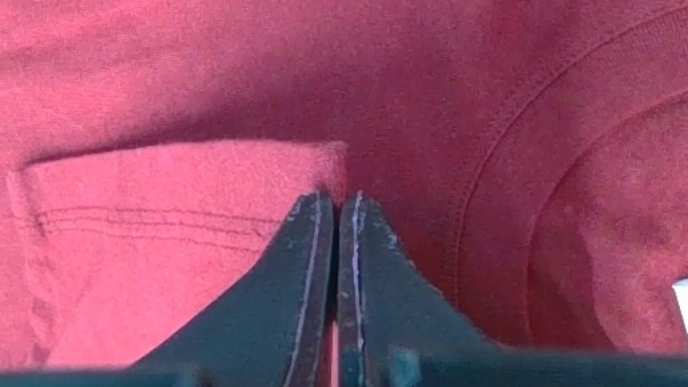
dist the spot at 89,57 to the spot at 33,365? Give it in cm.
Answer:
about 12.2 centimetres
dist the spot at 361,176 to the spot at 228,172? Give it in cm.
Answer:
about 3.8 centimetres
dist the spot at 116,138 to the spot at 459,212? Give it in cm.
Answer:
about 11.3 centimetres
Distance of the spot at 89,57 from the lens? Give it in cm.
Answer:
about 26.8 centimetres
